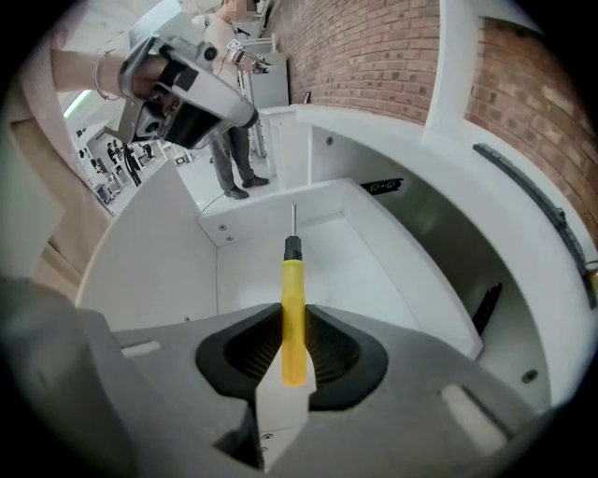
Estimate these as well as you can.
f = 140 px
Q1. Where in the image can you see a screwdriver?
A1. [293, 312]

Q2. The surface at [354, 249] vs the surface at [196, 275]: how much deeper into the scene is the first?
A2. 7.7 cm.

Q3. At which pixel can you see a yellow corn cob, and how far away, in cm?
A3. I can't tell, because I don't see any yellow corn cob.

